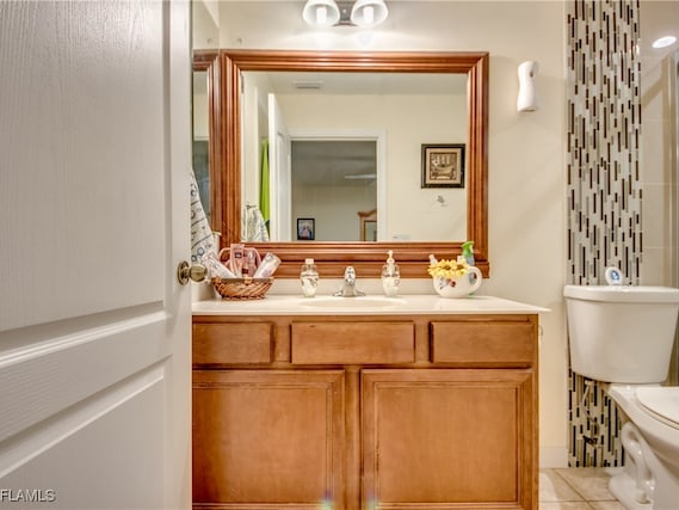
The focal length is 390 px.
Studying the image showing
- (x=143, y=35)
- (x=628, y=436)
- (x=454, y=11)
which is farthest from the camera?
(x=454, y=11)

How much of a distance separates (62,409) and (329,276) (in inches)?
49.1

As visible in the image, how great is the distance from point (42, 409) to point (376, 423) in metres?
0.94

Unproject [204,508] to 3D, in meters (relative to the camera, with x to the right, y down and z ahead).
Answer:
(-0.43, 0.81, 1.25)

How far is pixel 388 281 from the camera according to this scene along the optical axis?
167 cm

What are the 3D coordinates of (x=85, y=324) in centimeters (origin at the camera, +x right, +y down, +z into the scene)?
(-41, 11, 64)

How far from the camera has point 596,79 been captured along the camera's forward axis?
5.72 feet

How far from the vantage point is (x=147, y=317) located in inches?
32.3

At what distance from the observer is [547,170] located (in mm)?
1765

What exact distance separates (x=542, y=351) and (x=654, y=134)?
3.73 feet

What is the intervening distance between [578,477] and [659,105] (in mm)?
1735

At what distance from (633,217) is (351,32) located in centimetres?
156

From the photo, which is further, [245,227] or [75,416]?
[245,227]

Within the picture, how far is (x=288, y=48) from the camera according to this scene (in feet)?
5.88

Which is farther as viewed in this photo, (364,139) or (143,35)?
(364,139)

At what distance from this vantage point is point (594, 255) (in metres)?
1.74

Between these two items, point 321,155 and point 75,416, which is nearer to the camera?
point 75,416

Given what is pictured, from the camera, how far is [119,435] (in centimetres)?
73

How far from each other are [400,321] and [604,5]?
180 centimetres

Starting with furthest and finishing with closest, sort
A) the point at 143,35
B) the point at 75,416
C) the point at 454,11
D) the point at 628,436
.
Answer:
the point at 454,11, the point at 628,436, the point at 143,35, the point at 75,416

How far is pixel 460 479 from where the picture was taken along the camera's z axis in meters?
1.25

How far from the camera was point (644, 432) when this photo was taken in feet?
4.14

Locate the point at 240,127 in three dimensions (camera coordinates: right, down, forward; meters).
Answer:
(-0.45, -0.59, 1.80)
